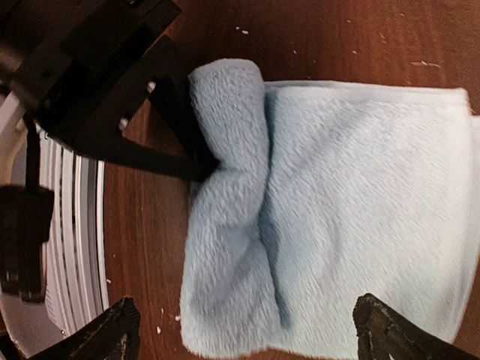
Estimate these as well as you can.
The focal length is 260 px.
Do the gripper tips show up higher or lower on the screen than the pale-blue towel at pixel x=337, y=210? lower
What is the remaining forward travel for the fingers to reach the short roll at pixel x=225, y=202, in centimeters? 4.3cm
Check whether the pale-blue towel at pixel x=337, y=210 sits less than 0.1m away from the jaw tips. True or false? true
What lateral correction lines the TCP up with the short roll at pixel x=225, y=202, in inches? left: 0.4in
